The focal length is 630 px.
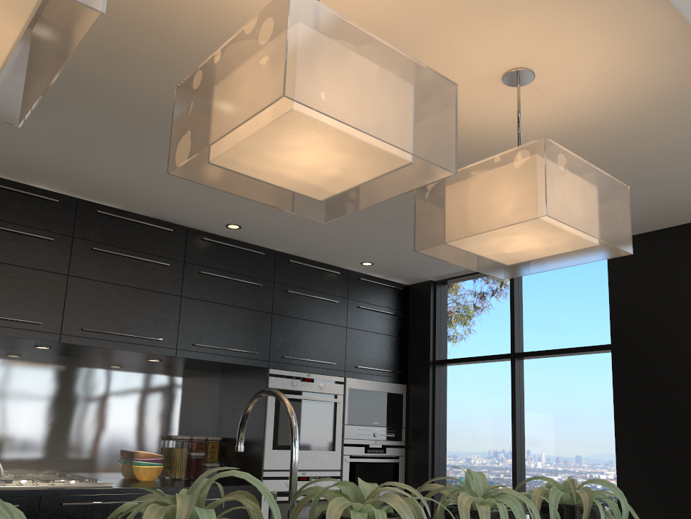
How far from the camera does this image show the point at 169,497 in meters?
1.01

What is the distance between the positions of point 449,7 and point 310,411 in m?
3.23

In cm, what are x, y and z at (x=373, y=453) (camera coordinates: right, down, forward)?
(23, 155, 494)

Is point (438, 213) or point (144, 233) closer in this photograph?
point (438, 213)

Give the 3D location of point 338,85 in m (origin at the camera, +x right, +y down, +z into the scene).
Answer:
(-0.01, -0.38, 1.42)

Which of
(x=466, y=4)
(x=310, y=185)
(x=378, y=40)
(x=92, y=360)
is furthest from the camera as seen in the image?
(x=92, y=360)

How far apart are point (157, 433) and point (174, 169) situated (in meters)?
3.36

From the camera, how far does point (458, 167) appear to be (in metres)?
3.24

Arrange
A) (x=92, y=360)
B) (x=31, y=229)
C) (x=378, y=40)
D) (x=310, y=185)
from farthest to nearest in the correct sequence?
(x=92, y=360), (x=31, y=229), (x=310, y=185), (x=378, y=40)

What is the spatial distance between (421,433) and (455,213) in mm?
3341

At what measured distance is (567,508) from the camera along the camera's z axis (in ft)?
5.37

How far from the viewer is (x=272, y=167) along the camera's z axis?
67.6 inches

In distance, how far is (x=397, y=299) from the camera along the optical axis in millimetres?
5450

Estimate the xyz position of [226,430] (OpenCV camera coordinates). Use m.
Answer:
(-0.91, 1.31, 4.72)

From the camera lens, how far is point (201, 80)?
1.65 m

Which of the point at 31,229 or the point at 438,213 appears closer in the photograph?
the point at 438,213

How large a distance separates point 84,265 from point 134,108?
4.44 feet

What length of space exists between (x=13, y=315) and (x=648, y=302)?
3.76 metres

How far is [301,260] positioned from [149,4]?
9.32 ft

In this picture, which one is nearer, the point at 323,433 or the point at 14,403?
the point at 14,403

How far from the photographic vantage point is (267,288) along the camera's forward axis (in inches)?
181

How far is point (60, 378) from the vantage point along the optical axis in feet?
13.7

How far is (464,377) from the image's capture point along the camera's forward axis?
16.5ft
